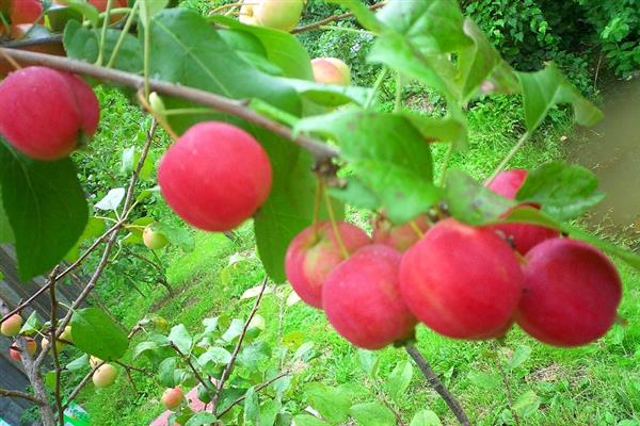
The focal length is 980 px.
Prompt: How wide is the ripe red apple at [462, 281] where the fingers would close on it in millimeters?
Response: 41

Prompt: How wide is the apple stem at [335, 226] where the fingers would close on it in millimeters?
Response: 2

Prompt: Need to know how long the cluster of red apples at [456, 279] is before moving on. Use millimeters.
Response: 119

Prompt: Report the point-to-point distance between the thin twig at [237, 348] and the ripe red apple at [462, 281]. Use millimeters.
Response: 549

